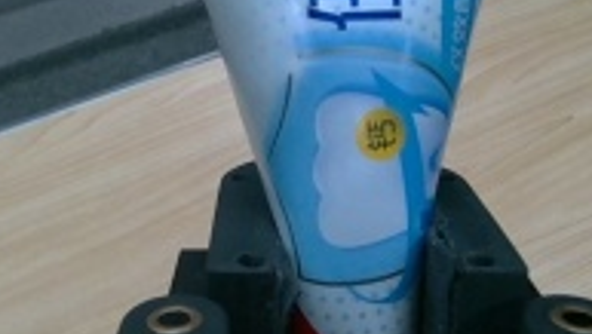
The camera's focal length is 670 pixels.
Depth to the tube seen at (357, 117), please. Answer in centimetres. Looks like 8.1 cm.
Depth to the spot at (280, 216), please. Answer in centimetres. Looks like 8.5 cm.
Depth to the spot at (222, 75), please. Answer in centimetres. Looks like 49.1 cm.
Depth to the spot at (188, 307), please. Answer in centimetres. Looks like 7.3 cm.
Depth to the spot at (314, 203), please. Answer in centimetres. Looks like 8.3 cm.
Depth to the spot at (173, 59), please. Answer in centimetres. Looks like 147.7 cm.
